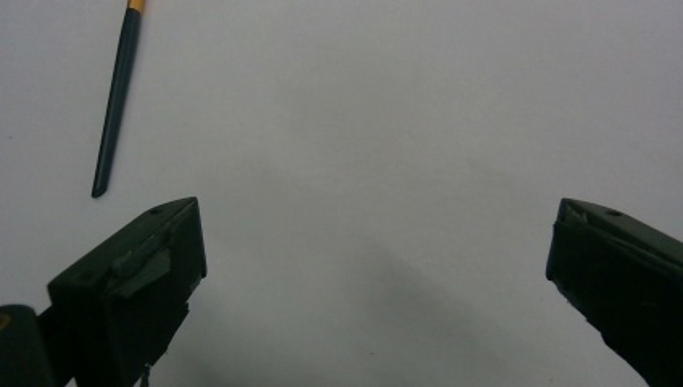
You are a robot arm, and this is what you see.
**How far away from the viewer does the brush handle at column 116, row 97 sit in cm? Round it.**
~17 centimeters

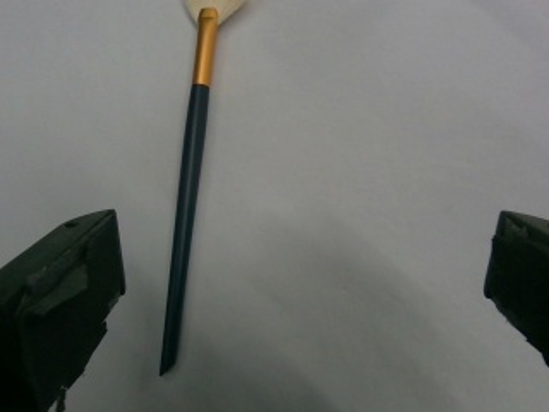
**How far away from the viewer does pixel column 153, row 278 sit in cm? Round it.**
~14 centimeters

